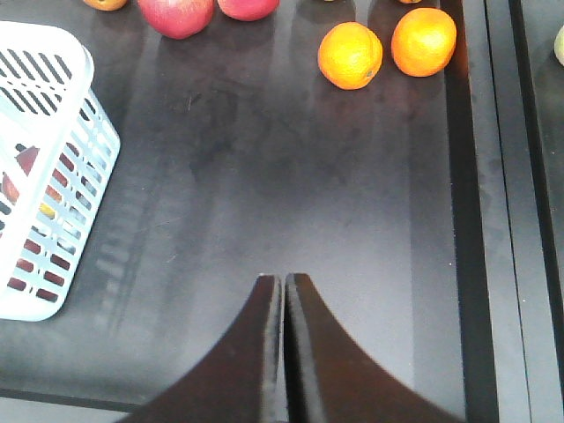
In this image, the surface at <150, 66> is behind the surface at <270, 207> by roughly 0.085 m.
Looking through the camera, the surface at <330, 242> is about 0.471 m away.
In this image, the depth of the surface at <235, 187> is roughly 0.502 m.
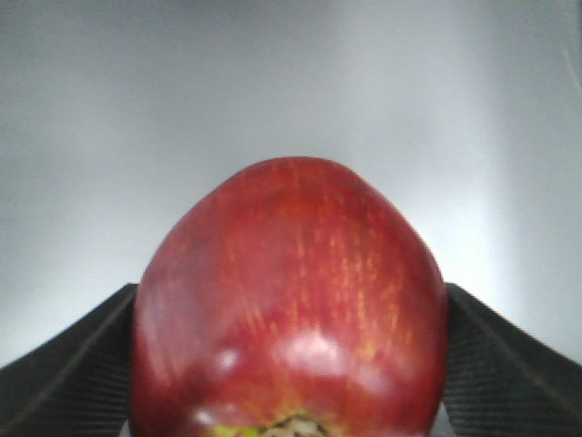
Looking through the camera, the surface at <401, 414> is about 0.084 m away.
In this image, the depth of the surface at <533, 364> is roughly 0.080 m.
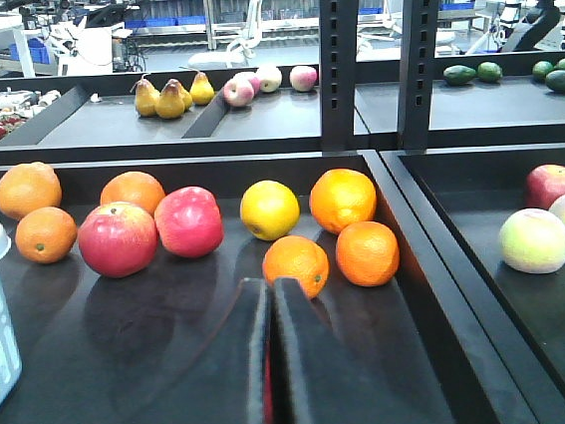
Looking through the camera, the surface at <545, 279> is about 0.594 m away.
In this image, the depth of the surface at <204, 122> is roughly 1.168 m.
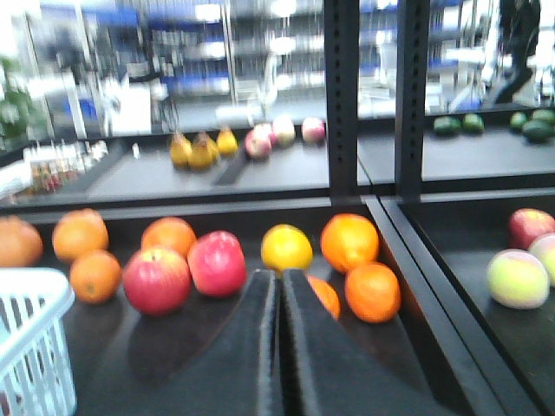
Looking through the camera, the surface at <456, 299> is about 0.508 m away.
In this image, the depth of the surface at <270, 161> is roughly 1.334 m.
